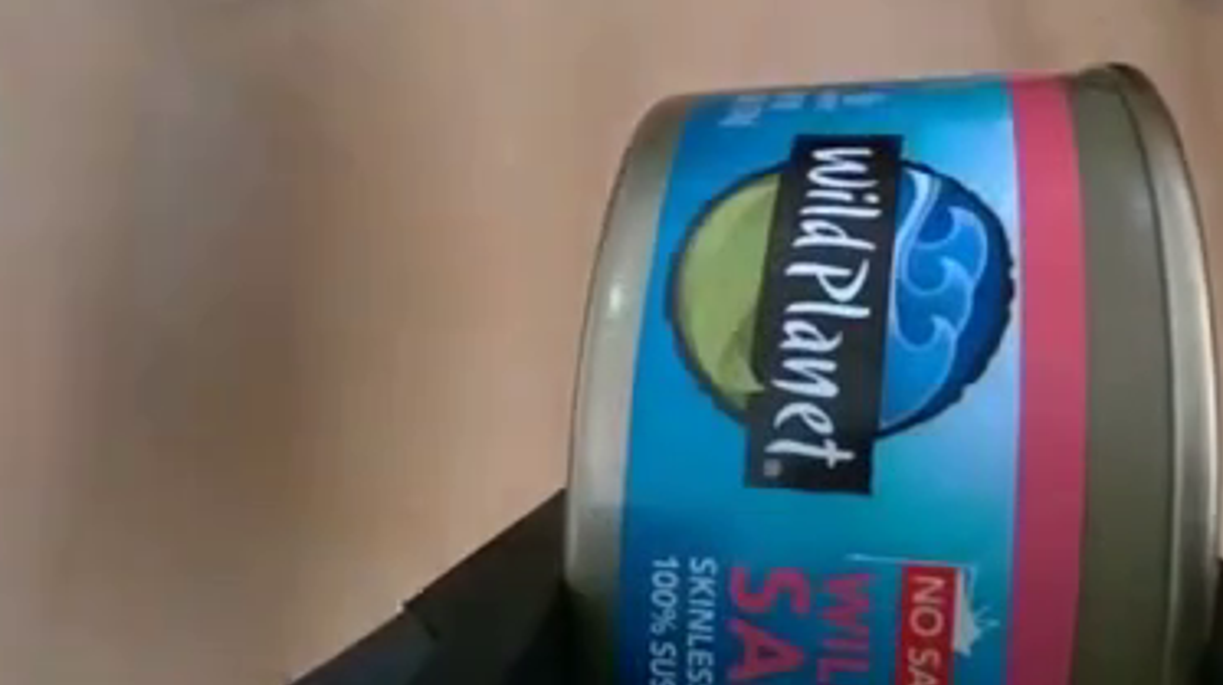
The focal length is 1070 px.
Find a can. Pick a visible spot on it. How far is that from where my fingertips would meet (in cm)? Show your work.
Where the fingertips would meet: at (819, 538), depth: about 11.0 cm
Can: at (896, 457), depth: about 7.3 cm
Ahead = object depth - fingertip depth = 7.3 - 11.0 = -3.7 cm
Right of the fingertips: about 0.2 cm
Down from the fingertips: about -1.2 cm
Straight-line distance = sqrt(ahead^2 + right^2 + down^2) = sqrt((-3.7)^2 + 0.2^2 + (-1.2)^2) = 3.9 cm
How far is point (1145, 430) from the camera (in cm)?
7.1
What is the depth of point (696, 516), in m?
0.076
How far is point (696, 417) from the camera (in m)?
0.077
